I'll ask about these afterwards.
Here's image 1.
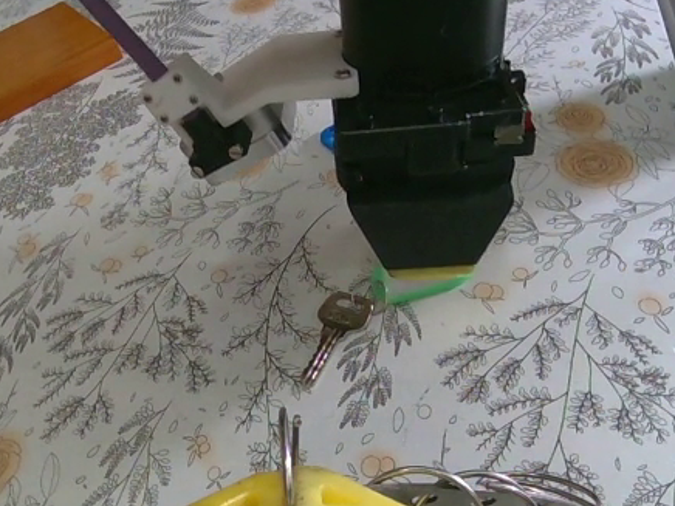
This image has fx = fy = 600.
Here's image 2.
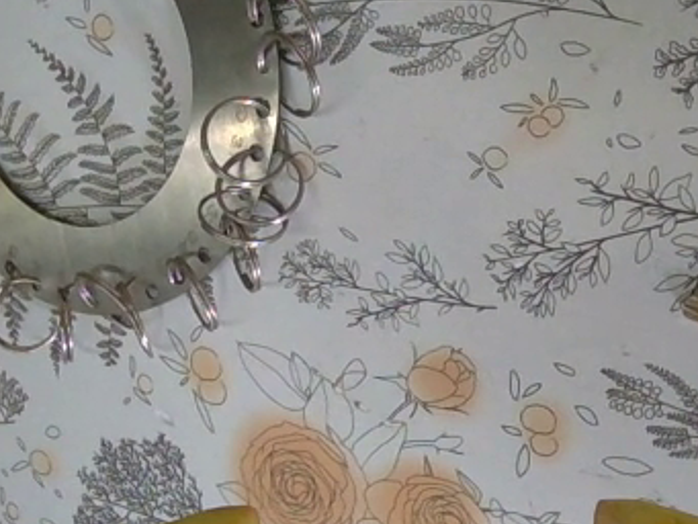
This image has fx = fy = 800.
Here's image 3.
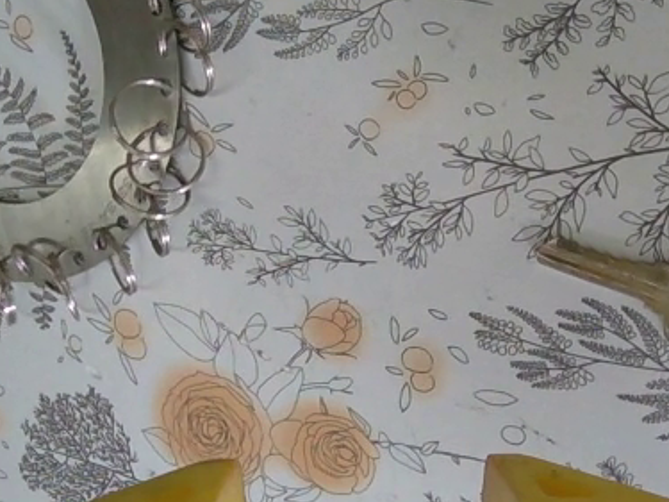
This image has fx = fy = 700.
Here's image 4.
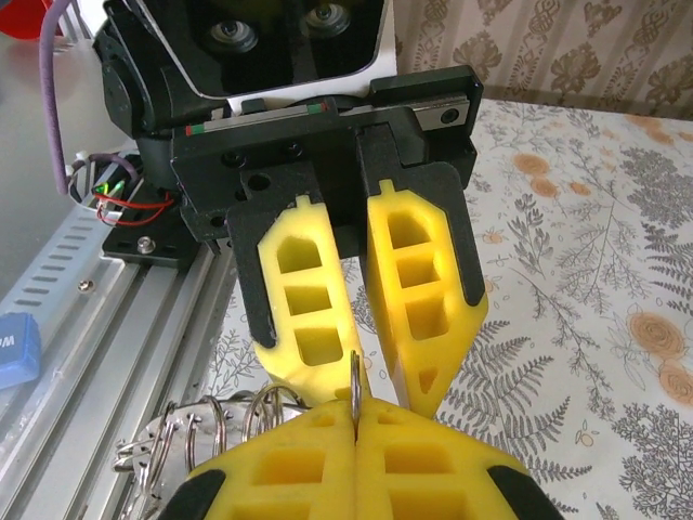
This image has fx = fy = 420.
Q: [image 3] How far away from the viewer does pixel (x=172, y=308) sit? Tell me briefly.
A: Looks like 221 mm.
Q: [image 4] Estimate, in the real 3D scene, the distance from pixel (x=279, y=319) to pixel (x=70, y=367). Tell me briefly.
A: About 232 mm.
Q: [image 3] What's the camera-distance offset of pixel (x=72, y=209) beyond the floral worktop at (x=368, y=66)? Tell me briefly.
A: Around 48 mm deeper.
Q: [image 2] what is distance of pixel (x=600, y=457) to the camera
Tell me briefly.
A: Close to 187 mm.
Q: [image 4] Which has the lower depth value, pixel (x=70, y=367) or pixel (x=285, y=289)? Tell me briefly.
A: Pixel (x=285, y=289) is the nearer one.
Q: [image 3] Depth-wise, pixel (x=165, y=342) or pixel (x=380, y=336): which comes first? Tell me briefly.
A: Pixel (x=380, y=336) is closer to the camera.
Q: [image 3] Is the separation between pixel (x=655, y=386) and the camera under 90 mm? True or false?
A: false
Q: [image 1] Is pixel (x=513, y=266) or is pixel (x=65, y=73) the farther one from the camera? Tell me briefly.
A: Pixel (x=65, y=73) is more distant.
